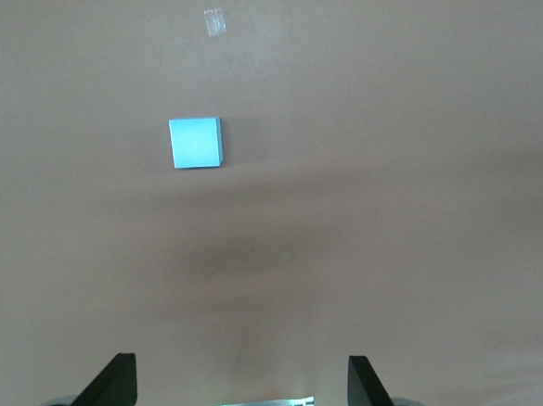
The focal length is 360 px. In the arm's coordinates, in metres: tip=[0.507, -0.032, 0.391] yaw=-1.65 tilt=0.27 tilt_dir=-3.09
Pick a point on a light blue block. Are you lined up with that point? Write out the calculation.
Light blue block: pixel (196, 139)
Where the gripper would land: (248, 176)
Error right in the image ≈ -0.065 m
Error up in the image ≈ 0.061 m
Image right, in the arm's axes = (cos(yaw), sin(yaw)) = (cos(-1.65), sin(-1.65)) = (-0.079, -0.997)
Image up, in the arm's axes = (-sin(yaw), cos(yaw)) = (0.997, -0.079)
Move = error right · image right + error up · image up = -0.065 · (-0.079, -0.997) + 0.061 · (0.997, -0.079) = (0.066, 0.060) m
New position = tip + move = (0.507, -0.032) + (0.066, 0.060) = (0.573, 0.028) m
Distance to move = √(0.066² + 0.060²) = 0.089 m
Lined up (within 0.02 m)? 0.089 ≥ 0.02, so no
